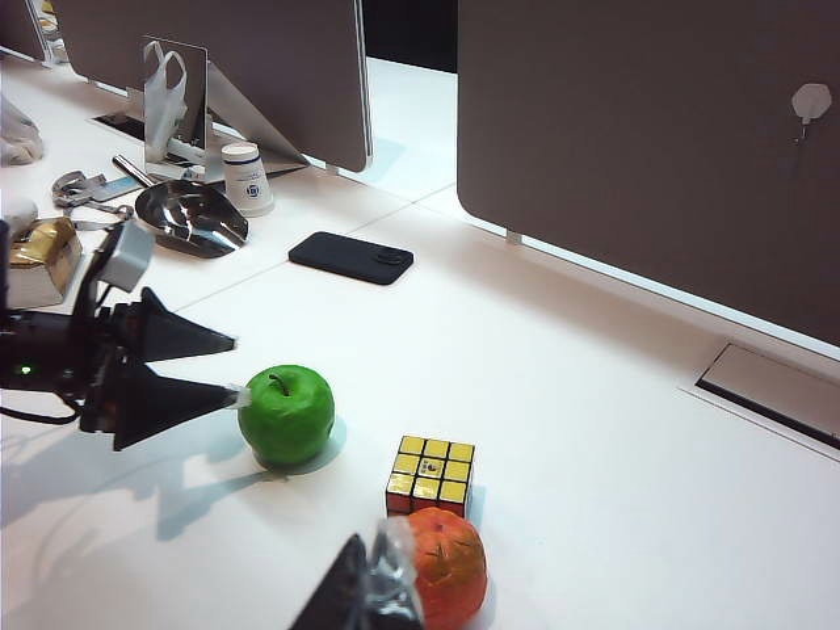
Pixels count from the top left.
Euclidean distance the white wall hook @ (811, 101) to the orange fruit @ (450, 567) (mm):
502
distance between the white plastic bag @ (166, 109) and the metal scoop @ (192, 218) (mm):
328
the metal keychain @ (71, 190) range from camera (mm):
1007
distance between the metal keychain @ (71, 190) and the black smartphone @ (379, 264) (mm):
593
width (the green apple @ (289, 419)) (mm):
77
